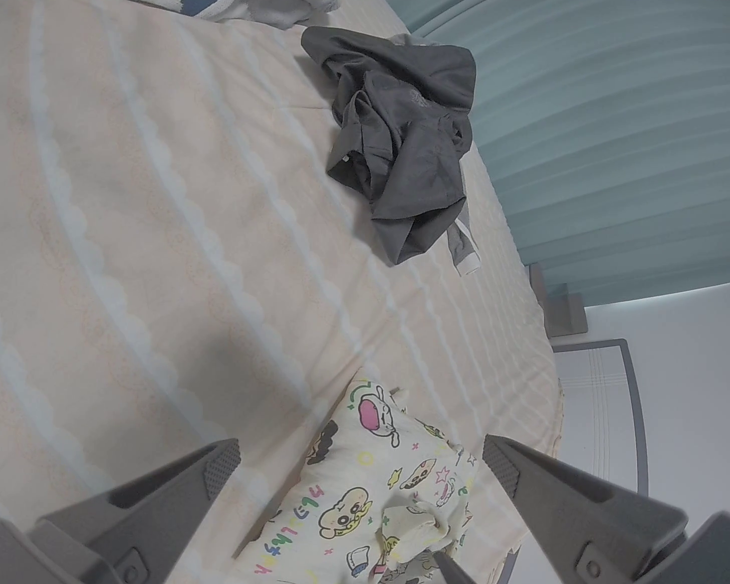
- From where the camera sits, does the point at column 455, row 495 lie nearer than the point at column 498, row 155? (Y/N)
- Y.
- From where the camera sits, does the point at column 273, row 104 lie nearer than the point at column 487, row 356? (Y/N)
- Y.
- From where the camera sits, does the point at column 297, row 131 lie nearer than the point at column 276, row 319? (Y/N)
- N.
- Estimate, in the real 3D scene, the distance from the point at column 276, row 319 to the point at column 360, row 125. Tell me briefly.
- Just about 208 millimetres.
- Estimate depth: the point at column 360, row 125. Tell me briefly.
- It's 244 millimetres away.
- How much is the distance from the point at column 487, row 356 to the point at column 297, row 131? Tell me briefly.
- Looks like 541 millimetres.
